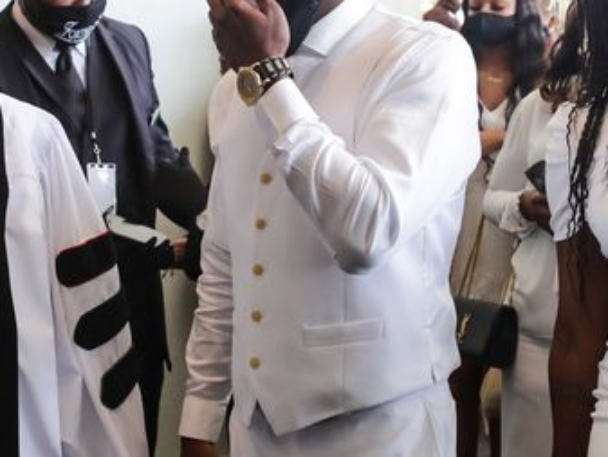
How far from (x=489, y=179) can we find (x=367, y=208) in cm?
206

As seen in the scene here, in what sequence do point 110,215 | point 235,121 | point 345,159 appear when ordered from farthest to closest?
1. point 110,215
2. point 235,121
3. point 345,159

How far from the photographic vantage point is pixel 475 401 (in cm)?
409

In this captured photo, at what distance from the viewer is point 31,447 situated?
2.17m

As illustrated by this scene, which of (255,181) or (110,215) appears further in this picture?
(110,215)

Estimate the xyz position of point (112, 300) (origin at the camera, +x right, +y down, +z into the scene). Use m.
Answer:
(-0.35, 0.13, 2.26)

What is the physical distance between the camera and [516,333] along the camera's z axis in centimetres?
358

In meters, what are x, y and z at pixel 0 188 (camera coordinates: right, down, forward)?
(-0.53, -0.07, 2.15)

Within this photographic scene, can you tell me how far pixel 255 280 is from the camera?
217cm

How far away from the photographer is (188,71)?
15.1 feet

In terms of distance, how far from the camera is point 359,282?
2091 millimetres

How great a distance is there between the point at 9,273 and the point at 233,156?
0.45 m

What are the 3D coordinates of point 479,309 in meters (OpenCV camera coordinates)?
(0.48, 0.22, 3.54)

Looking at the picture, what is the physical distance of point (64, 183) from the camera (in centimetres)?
225

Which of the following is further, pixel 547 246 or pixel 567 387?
pixel 547 246

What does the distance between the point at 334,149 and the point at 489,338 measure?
1667 millimetres

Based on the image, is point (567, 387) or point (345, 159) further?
point (567, 387)

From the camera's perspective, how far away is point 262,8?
6.80 feet

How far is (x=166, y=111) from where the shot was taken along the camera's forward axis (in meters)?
4.58

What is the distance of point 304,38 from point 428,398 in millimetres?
656

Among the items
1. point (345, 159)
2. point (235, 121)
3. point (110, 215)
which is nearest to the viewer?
point (345, 159)

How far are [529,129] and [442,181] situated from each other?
1678 mm

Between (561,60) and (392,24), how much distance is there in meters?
1.25
